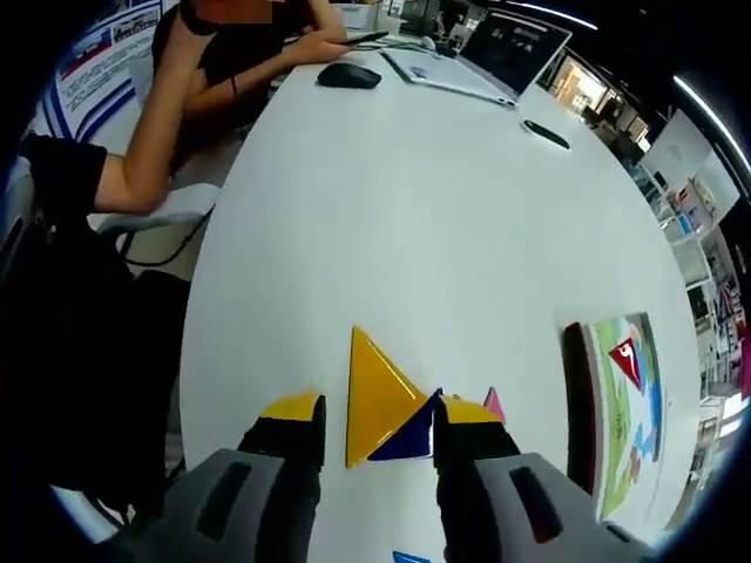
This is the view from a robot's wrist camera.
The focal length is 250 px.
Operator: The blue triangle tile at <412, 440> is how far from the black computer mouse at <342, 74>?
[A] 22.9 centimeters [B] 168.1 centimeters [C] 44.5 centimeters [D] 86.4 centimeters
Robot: C
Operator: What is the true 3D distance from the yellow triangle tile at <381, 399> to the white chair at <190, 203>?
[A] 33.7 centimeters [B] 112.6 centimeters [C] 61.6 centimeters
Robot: A
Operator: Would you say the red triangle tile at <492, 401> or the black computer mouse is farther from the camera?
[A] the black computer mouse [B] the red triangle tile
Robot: A
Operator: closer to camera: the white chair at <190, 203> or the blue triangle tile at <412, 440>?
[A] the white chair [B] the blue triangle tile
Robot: B
